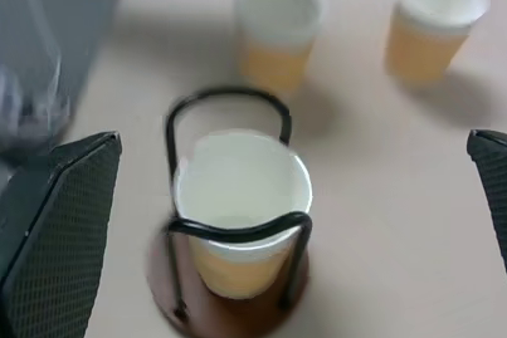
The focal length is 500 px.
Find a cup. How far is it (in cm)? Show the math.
Location: (440, 6)
Edges: (395, 4), (460, 47)
Span in pixels = √((460 - 395)² + (47 - 4)²) = 78 px
Physical span ≈ 6.6 cm
Distance = focal length · physical span / span in pixels = 500 · 6.6 / 78 = 42.3 cm
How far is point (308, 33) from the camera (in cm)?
38.4
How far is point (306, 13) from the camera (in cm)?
40.3
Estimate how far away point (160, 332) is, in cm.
29.6
